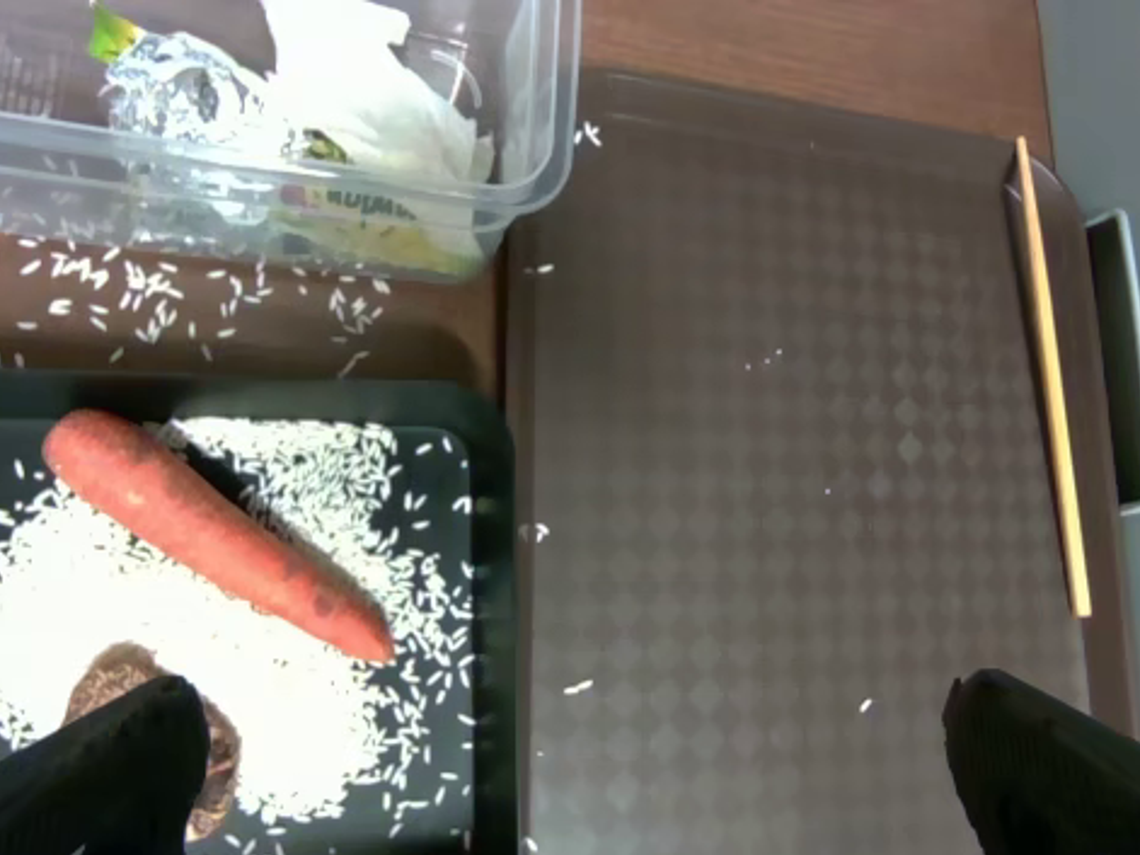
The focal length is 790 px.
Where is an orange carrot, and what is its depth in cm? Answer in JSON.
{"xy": [124, 473], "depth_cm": 25.2}
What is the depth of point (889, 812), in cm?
33.3
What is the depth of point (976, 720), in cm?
9.0
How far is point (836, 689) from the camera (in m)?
0.336
